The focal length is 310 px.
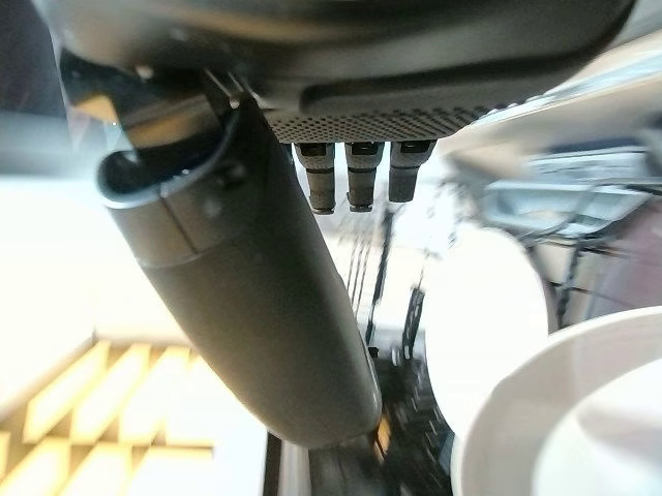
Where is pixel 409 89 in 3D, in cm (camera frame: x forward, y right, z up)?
(5.6, 1.4, 3.1)

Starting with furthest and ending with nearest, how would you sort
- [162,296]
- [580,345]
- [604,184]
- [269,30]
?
[604,184]
[580,345]
[162,296]
[269,30]

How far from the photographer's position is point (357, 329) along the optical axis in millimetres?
90

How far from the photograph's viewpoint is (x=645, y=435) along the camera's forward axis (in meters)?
0.189

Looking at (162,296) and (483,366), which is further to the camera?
(483,366)

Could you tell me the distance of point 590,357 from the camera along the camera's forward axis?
0.620ft

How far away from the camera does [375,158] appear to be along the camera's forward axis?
0.136 m

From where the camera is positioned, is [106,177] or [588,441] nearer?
[106,177]

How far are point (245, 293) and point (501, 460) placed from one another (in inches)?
8.72

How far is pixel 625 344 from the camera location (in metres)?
0.180

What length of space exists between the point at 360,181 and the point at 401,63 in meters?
0.099

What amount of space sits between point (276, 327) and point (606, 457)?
259 mm

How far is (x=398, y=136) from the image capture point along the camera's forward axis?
81mm

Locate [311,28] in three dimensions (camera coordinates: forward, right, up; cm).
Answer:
(4.4, -0.3, 3.2)

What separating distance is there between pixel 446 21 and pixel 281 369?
0.231 feet

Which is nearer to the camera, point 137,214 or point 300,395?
point 137,214

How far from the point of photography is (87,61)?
0.047m

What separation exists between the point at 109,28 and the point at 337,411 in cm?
9.2

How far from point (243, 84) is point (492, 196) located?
425mm

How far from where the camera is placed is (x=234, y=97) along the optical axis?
5.2 cm

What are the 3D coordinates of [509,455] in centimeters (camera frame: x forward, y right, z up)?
(20.0, 11.4, -12.5)

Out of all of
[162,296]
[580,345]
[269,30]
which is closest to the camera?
[269,30]

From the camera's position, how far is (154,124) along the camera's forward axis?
48 millimetres
